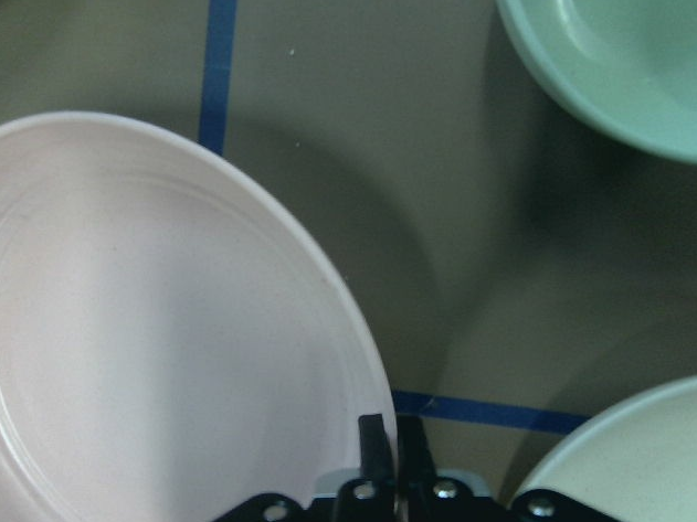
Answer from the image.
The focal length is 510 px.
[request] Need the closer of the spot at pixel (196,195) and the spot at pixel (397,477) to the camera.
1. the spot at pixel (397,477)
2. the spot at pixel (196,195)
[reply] 1
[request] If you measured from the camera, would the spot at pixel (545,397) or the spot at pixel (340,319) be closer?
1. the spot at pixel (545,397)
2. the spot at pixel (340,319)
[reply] 2
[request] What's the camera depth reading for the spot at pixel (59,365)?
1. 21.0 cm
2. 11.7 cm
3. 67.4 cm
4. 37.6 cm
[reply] 1
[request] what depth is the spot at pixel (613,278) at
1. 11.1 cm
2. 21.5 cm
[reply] 2
